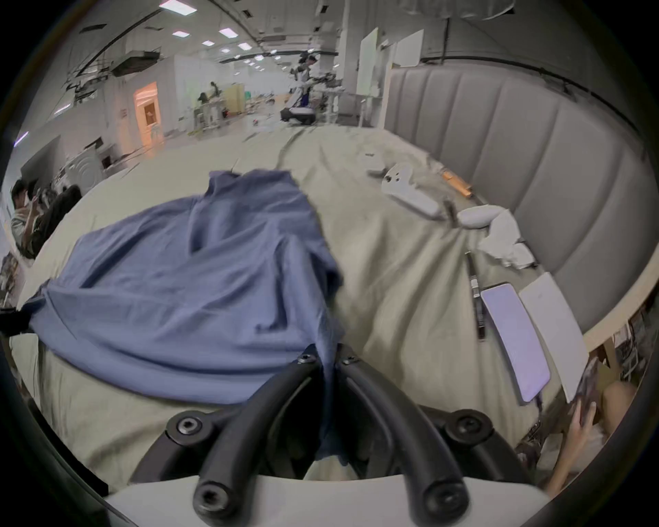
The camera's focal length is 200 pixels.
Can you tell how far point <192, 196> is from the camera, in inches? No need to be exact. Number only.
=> 11
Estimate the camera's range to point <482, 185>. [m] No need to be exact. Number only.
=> 0.37
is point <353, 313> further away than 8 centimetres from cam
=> yes
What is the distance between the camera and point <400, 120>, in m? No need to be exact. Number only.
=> 0.64
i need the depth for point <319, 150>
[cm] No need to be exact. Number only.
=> 50
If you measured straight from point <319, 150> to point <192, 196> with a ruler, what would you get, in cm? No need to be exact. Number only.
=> 37
